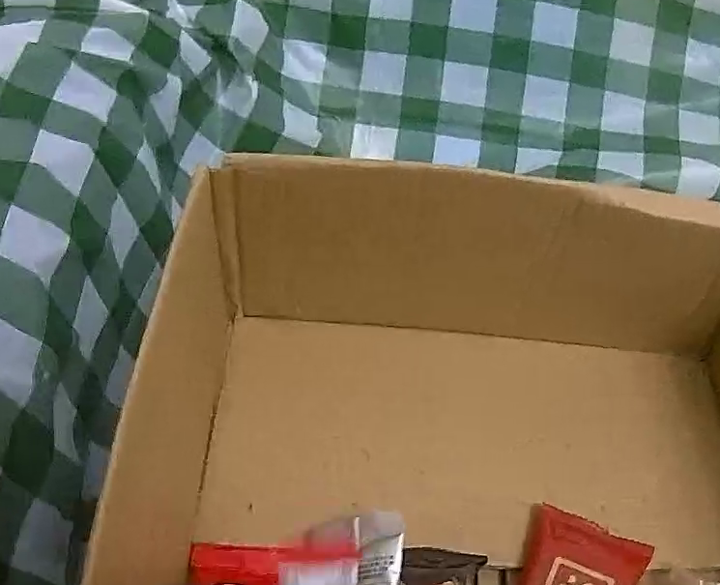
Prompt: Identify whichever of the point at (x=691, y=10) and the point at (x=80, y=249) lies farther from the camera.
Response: the point at (x=691, y=10)

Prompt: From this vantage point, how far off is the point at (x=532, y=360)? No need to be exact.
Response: 0.37 metres

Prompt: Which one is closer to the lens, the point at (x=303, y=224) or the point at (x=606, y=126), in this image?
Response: the point at (x=303, y=224)

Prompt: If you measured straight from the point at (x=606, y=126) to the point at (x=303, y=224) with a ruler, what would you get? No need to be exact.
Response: 0.29 metres

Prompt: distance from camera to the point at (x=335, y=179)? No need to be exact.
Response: 0.31 metres

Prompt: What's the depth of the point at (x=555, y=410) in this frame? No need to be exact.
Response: 0.35 metres

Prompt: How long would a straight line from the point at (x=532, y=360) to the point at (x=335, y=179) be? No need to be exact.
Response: 0.14 metres

